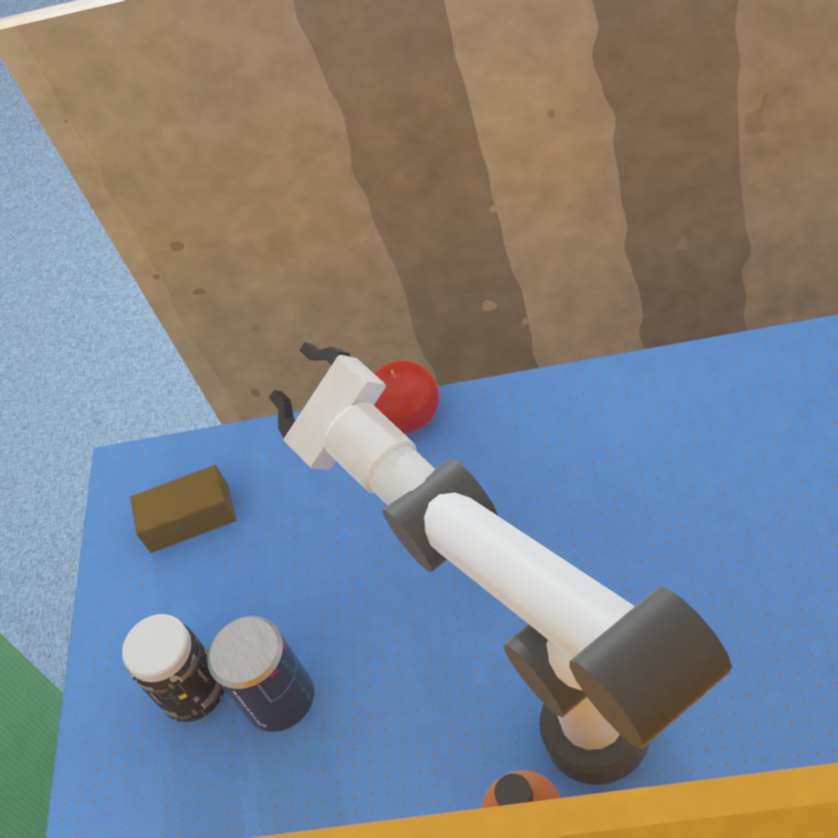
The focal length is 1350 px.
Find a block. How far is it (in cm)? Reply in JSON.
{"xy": [183, 509], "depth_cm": 145.6}
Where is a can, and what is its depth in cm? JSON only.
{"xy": [261, 674], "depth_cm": 124.0}
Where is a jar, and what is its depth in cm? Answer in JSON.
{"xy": [172, 668], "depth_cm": 127.2}
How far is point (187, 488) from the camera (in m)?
1.471
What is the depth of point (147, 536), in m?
1.460
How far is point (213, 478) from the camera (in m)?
1.470
